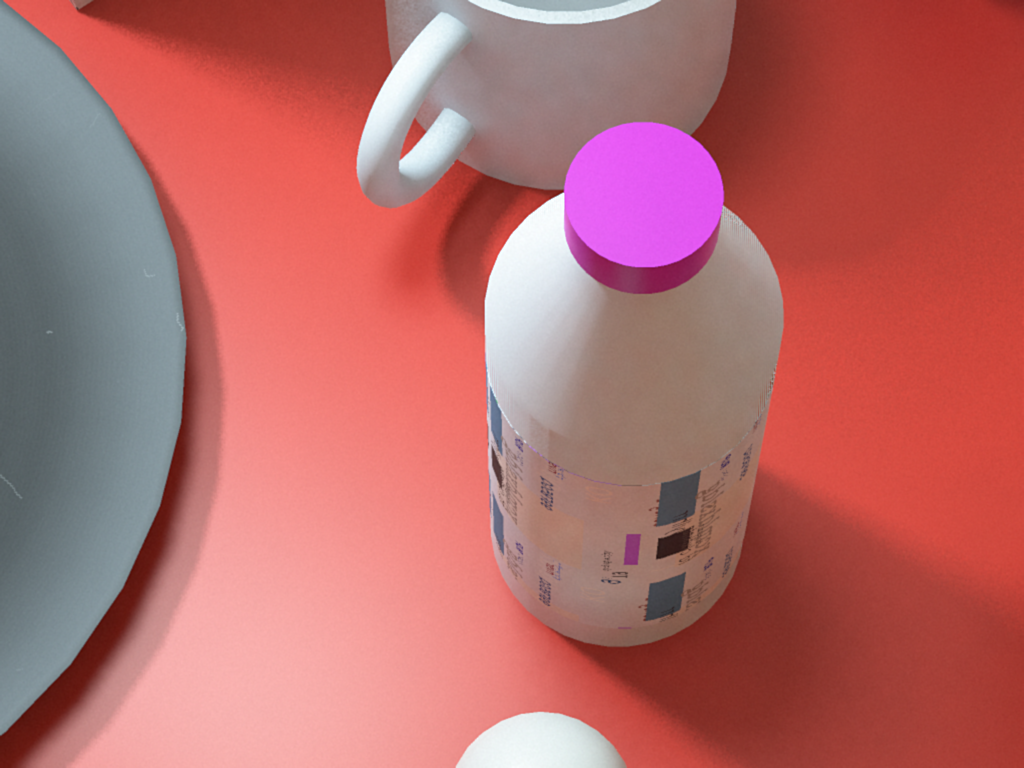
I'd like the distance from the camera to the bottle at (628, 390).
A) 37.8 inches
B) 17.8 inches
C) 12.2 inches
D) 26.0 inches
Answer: D) 26.0 inches
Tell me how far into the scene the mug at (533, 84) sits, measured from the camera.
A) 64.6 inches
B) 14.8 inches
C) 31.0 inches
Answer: C) 31.0 inches
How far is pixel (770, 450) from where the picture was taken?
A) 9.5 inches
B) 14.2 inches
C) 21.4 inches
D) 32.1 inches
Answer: D) 32.1 inches
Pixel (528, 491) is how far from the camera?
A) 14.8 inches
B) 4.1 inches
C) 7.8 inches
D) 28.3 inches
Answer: D) 28.3 inches
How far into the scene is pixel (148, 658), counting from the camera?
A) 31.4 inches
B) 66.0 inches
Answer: A) 31.4 inches
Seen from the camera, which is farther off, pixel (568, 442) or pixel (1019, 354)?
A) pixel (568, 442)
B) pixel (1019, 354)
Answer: B) pixel (1019, 354)
